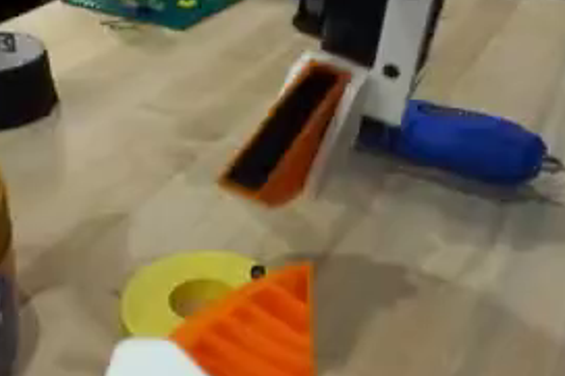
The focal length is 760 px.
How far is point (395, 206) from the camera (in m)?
0.526
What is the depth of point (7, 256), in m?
0.348
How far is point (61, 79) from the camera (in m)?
0.669
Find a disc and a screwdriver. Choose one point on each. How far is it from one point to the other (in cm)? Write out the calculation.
Disc: pixel (190, 289), depth: about 42.8 cm
Screwdriver: pixel (474, 142), depth: about 53.4 cm
Gap across the image: about 20.9 cm
Depth gap = 53.4 - 42.8 = 10.6 cm
Straight-line distance = sqrt(gap across the image^2 + depth gap^2) = sqrt(20.9^2 + 10.6^2) = 23.4 cm
